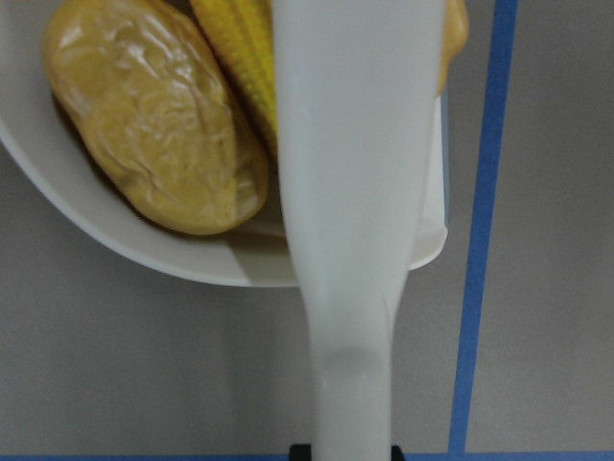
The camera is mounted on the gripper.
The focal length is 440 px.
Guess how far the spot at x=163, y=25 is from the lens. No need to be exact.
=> 15 centimeters.
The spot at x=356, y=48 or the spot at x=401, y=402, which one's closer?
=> The spot at x=356, y=48.
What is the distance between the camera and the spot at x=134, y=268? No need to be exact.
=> 23 centimeters.
